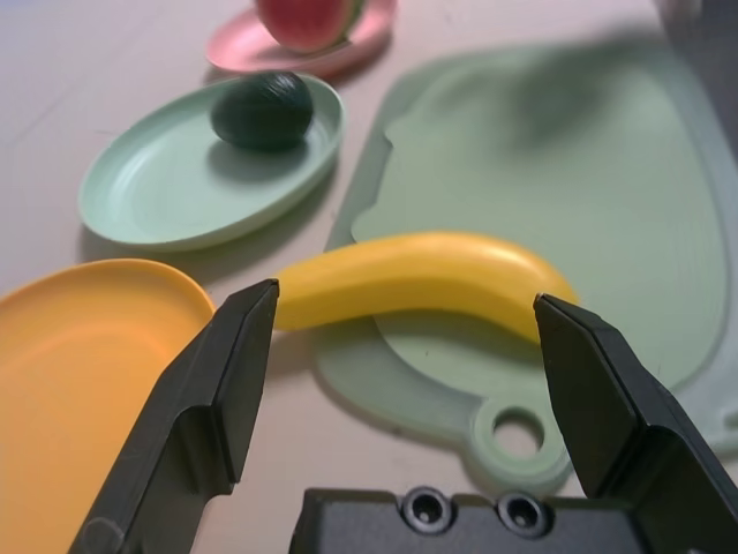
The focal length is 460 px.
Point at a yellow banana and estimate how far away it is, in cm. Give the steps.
Location: (480, 276)
Edge pixels: (276, 276), (572, 291)
Size in pixels = √((572 - 276)² + (291 - 276)²) = 296 px
True size ≈ 12.1 cm
Depth = focal length · true size / size in pixels = 460 · 12.1 / 296 = 18.8 cm
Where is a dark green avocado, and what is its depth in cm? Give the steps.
Location: (265, 112)
Edge pixels: (212, 111), (313, 111)
Size in pixels = 313 - 212 = 101 px
True size ≈ 6.9 cm
Depth = focal length · true size / size in pixels = 460 · 6.9 / 101 = 31.4 cm
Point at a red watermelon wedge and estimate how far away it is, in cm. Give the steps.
Location: (306, 25)
Edge pixels: (264, 26), (352, 26)
Size in pixels = 352 - 264 = 88 px
True size ≈ 7.9 cm
Depth = focal length · true size / size in pixels = 460 · 7.9 / 88 = 41.3 cm
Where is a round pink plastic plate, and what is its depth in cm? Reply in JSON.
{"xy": [242, 46], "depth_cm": 46.7}
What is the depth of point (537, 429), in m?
0.169
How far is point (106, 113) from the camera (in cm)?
44.6
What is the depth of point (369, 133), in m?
0.325
